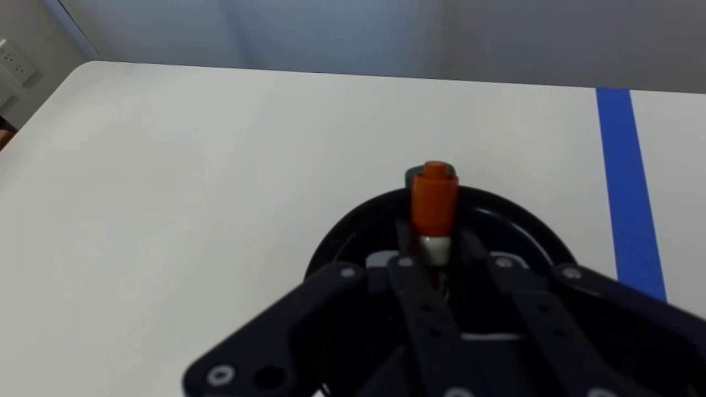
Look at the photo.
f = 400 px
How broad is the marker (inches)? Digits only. 0.7
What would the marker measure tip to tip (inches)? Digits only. 1.6
